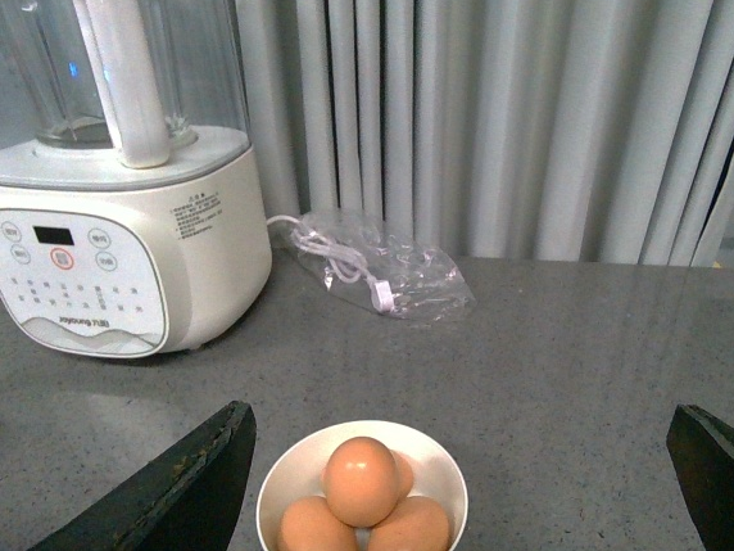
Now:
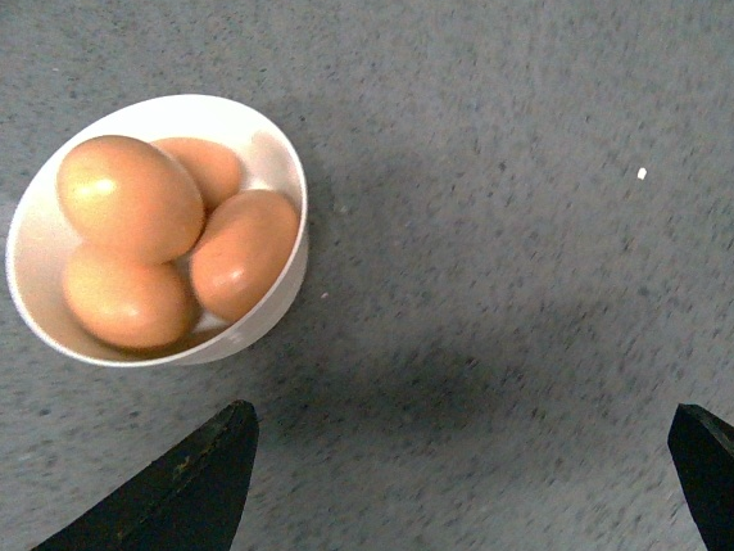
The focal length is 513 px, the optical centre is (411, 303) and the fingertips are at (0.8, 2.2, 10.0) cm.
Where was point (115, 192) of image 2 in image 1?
[365, 471]
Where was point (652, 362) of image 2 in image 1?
out of view
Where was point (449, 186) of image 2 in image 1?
[558, 538]
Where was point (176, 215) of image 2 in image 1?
[387, 496]
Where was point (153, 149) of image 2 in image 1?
[390, 453]
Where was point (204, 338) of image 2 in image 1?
out of view
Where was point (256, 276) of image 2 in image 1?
out of view
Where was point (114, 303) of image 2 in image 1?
[313, 543]
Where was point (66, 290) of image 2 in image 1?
[284, 519]
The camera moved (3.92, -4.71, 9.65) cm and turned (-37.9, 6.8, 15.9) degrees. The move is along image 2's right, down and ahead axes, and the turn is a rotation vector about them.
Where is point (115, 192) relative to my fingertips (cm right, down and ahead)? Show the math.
In image 1: (365, 471)
Lens distortion: small
Without the rotation = (365, 471) rotated by (37.9, -6.8, -15.9) degrees = (301, 138)
Parallax in x = 301 - 115 = 186 px
Pixels from centre = 301 - 411 = -110 px
Depth = (focal length * move right - pixels from centre * move ahead) / parallax = (513 * 3.92 - (-110) * 9.65) / 186 = (2010.96 - (-1061.5)) / 186 = 3072.46 / 186 = 16.5 cm
Right of the camera = (x - centre x) * depth / focal length = (115 - 411) * 16.5 / 513 = -9.5 cm
Down from the camera = (y - centre y) * depth / focal length = (192 - 303) * 16.5 / 513 = -3.6 cm
Offset = (right, down, depth) - fingertips = (-9.5, -3.6, 16.5) - (0.8, 2.2, 10.0) = (-10.3, -5.8, 6.5) cm
Between the fingers? no
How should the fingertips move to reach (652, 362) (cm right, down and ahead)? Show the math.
In image 1: out of view, so can't triangulate
Estimated depth: about 21.3 cm
Right of the camera = (x - centre x) * depth / focal length = (652 - 411) * 21.3 / 513 = 10.0 cm
Down from the camera = (y - centre y) * depth / focal length = (362 - 303) * 21.3 / 513 = 2.4 cm
Offset = (right, down, depth) - fingertips = (10.0, 2.4, 21.3) - (0.8, 2.2, 10.0) = (9.2, 0.2, 11.3) cm
Between the fingers? no
